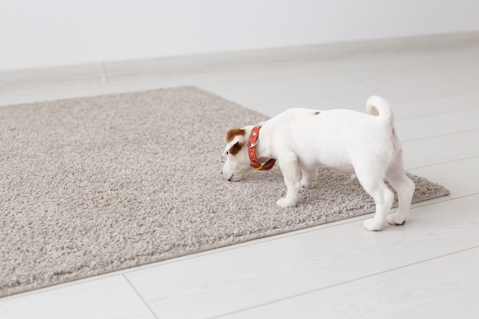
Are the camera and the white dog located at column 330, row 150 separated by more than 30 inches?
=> Yes.
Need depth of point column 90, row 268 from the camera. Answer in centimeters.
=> 162.6 centimeters.
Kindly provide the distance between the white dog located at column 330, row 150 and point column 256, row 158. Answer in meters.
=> 0.186 meters.
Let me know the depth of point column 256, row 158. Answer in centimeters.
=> 189.7 centimeters.
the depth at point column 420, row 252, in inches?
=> 65.7 inches.
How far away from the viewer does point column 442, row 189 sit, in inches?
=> 75.7 inches.
